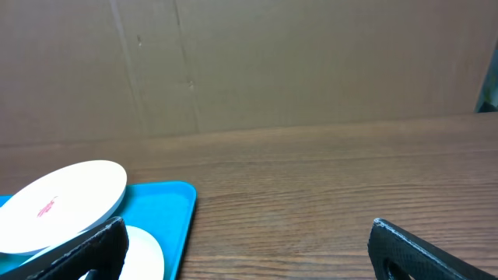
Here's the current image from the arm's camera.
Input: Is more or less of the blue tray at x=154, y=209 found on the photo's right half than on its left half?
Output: Less
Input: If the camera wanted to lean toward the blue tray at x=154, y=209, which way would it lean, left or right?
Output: Left
